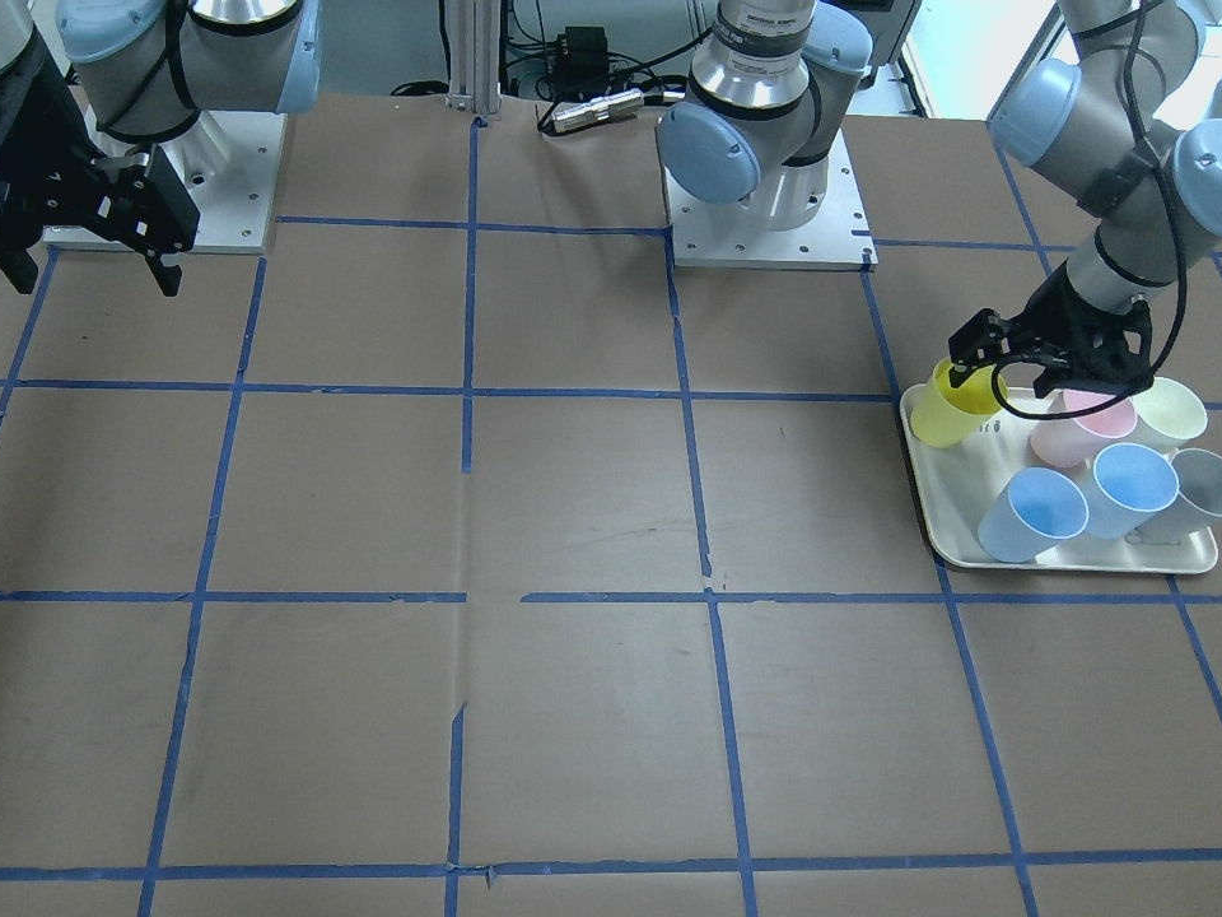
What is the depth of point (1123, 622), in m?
0.87
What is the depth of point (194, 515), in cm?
88.0
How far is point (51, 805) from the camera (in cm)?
74.2
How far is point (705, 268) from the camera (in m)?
1.08
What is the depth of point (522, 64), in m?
2.28
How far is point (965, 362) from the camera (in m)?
0.87
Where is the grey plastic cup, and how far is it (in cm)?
(1208, 487), 89.4 cm
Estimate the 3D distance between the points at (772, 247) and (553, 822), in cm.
70.9
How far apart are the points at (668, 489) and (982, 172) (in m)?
0.66
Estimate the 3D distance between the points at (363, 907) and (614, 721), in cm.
25.9
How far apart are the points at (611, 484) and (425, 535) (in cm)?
19.8
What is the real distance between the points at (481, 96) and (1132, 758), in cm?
103.6
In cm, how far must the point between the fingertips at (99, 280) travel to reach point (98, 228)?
7.5
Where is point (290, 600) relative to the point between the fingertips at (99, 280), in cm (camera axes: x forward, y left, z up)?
27.7, -4.5, -24.6
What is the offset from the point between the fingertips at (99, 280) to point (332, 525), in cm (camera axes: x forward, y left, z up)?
32.2, -7.5, -17.8
